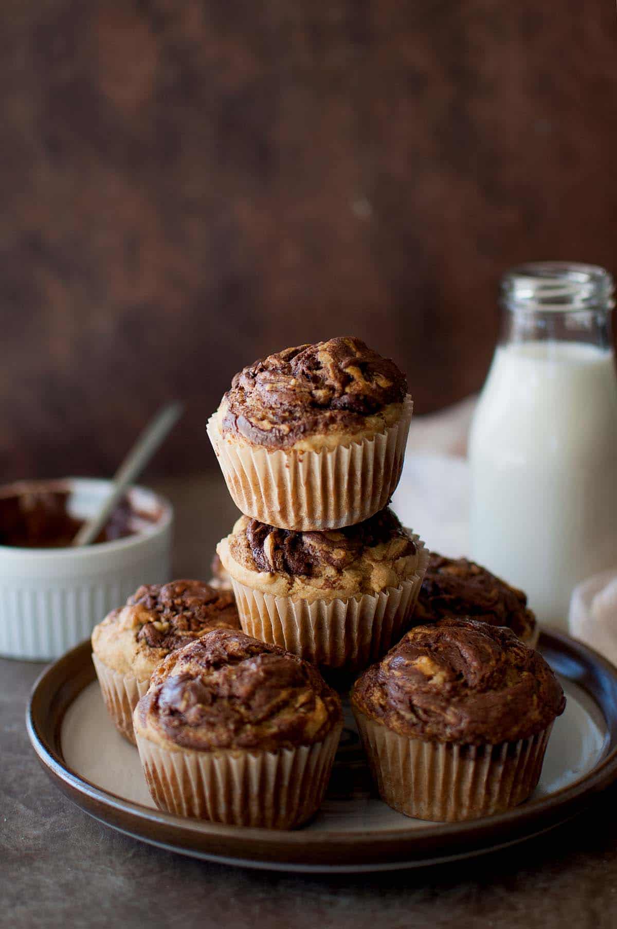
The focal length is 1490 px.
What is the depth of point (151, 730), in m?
0.462
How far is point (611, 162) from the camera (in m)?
0.891
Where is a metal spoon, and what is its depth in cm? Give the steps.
Location: (130, 469)
Opposite edges: (78, 545), (177, 402)
Size in pixels = sqrt((177 - 78)^2 + (545 - 402)^2) = 174 px
Physical size: about 8.3 cm
Depth = focal length * physical size / size in pixels = 1490 * 8.3 / 174 = 71.1 cm
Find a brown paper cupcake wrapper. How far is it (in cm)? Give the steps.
Location: (315, 478)
Opposite edges: (228, 486), (400, 469)
Size in pixels = sqrt((400 - 228)^2 + (486 - 469)^2) = 173 px
Physical size: about 5.8 cm
Depth = focal length * physical size / size in pixels = 1490 * 5.8 / 173 = 50.0 cm
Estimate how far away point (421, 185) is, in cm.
89.8
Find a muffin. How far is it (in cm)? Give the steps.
Location: (457, 719)
Opposite edges: (381, 794), (531, 649)
Size in pixels = sqrt((531 - 381)^2 + (794 - 649)^2) = 209 px
Physical size: about 6.7 cm
Depth = focal length * physical size / size in pixels = 1490 * 6.7 / 209 = 47.8 cm
